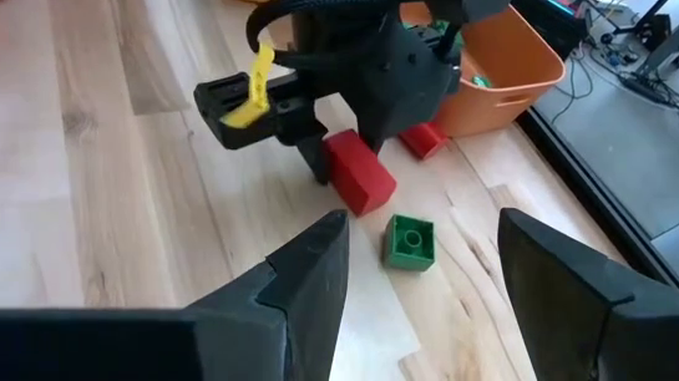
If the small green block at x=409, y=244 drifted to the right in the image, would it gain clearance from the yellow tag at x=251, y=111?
Yes

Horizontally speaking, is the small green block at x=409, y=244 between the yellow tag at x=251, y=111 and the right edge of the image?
Yes

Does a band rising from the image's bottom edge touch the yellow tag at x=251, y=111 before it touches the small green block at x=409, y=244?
No

